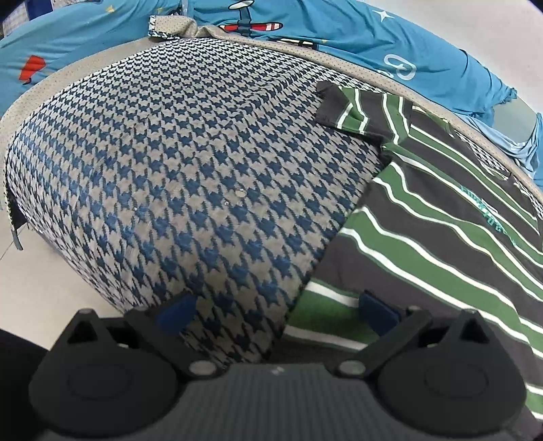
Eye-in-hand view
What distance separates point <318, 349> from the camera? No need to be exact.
15 centimetres.
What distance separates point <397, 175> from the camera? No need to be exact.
25 centimetres.
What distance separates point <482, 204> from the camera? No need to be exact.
26 centimetres.
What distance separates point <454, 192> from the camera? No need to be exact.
26 centimetres.
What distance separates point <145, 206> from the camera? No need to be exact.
19 centimetres.
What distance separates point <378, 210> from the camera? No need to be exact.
21 centimetres.
